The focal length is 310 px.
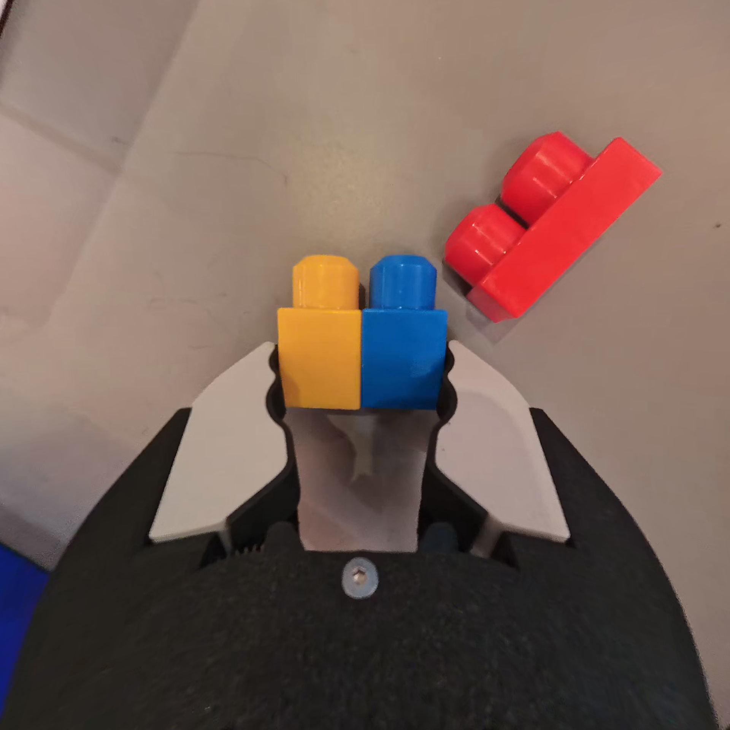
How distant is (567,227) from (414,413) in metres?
0.095

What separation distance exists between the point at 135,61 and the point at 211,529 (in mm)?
188

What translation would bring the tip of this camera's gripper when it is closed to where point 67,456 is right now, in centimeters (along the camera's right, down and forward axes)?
(-15.5, 5.8, 1.8)

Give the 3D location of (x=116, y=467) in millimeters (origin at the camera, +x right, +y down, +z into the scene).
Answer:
(-130, 54, 161)

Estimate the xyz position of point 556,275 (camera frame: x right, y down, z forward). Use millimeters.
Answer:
(66, -31, 105)

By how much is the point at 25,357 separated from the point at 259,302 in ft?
0.404

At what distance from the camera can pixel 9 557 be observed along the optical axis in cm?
16.6

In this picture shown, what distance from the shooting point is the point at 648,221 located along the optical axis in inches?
5.17

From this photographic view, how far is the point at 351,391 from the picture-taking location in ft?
0.386

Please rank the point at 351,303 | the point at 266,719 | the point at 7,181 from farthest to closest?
the point at 7,181, the point at 351,303, the point at 266,719

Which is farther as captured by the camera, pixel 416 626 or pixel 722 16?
pixel 722 16

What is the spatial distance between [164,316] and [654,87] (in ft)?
0.762

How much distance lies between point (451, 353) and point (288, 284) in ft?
0.264

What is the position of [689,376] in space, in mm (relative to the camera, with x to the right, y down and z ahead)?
(149, 5, 141)

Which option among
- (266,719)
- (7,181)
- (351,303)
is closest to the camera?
(266,719)

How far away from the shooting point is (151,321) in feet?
0.485

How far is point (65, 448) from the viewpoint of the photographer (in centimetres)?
16.0

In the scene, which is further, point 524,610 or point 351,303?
point 351,303

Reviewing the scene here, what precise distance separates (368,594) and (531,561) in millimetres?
30

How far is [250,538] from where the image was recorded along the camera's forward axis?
0.067m

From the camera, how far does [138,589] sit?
0.168 ft

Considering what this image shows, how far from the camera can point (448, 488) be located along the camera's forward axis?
6.8 centimetres

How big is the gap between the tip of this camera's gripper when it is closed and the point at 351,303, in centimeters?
2.9

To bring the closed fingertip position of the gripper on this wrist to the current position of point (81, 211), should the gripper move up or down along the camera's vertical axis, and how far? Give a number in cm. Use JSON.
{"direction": "up", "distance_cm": 6.1}

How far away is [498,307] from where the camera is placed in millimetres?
115

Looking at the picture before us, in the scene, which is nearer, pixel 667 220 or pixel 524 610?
pixel 524 610

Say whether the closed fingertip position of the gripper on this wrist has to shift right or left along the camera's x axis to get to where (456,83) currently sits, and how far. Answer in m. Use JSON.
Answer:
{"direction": "right", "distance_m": 0.039}
